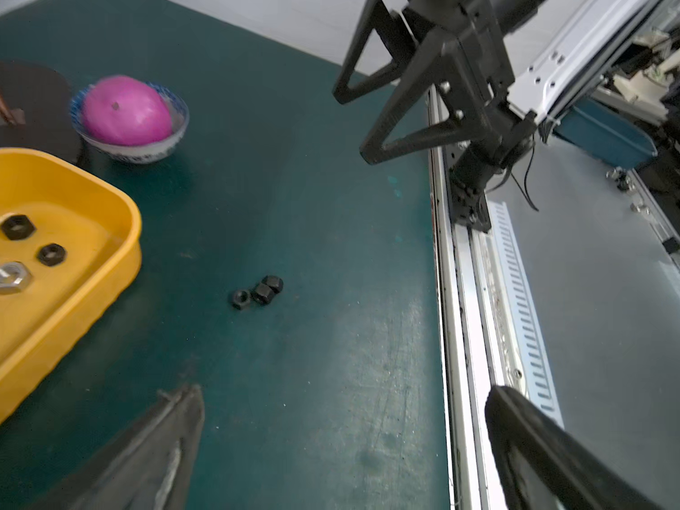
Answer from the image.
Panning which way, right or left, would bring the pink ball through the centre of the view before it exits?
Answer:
Left
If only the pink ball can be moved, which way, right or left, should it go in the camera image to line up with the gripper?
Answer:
Right
